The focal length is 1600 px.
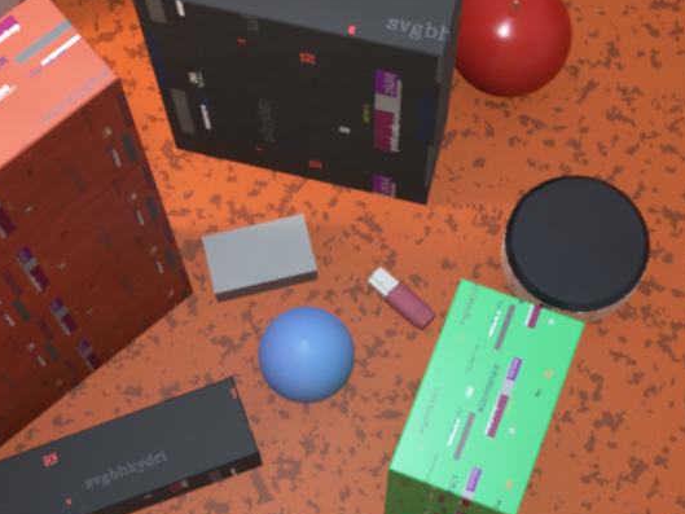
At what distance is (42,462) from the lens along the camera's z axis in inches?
35.46

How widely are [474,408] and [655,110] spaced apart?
316 millimetres

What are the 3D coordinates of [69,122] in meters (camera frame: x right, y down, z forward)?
(-0.115, -0.057, 0.669)

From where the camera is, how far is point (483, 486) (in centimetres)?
75.8

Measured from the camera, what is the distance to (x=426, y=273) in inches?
38.38

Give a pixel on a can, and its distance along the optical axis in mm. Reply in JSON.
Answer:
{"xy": [575, 247], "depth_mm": 942}

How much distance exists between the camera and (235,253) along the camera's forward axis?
95.9 centimetres

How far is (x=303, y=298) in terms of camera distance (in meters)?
0.971

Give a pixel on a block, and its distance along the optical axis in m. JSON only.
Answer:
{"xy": [260, 258], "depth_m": 0.958}

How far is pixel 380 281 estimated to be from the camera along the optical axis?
3.155ft

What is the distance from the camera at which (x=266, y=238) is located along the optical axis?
96.2 centimetres

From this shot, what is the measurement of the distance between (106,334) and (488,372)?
0.252 metres

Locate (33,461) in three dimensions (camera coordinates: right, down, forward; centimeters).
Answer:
(-17.6, 11.6, 90.1)

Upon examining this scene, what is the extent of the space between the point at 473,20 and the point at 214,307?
0.232 meters

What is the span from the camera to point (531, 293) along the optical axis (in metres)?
0.937
